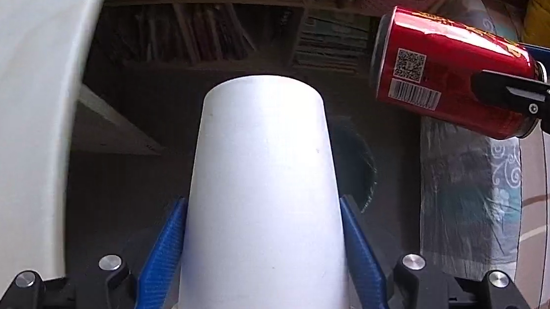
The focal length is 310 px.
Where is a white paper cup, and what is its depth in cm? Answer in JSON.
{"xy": [261, 204], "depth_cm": 8.6}
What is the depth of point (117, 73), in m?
0.820
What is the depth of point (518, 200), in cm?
47.3
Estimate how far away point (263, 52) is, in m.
0.980
